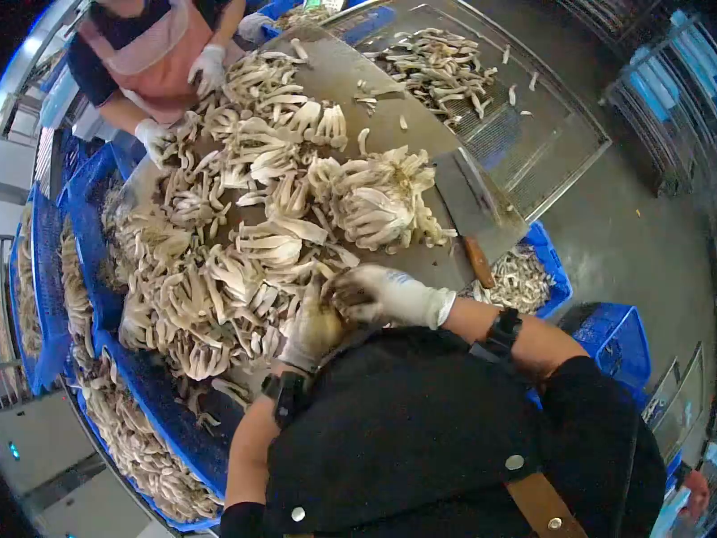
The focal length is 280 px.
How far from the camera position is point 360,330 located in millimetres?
433

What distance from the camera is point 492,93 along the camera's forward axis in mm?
647

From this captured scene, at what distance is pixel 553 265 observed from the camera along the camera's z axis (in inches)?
40.62

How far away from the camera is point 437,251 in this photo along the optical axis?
546mm

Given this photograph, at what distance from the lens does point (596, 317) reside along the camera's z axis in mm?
1145

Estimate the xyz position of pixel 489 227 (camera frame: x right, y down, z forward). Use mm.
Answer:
(275, -89, 530)

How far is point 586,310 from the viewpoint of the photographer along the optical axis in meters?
1.189

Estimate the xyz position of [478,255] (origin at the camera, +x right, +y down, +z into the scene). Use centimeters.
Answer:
(24.6, -3.0, 53.1)

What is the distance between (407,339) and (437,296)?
7.5cm

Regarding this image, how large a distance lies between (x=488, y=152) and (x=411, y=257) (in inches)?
17.02

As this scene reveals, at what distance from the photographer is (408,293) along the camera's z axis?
0.355m

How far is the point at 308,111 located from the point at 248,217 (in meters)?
0.280

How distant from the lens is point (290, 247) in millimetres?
526

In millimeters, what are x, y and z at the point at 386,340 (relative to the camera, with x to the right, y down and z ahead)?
(41, 106, 400)

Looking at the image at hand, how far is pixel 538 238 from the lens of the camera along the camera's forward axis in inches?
41.75
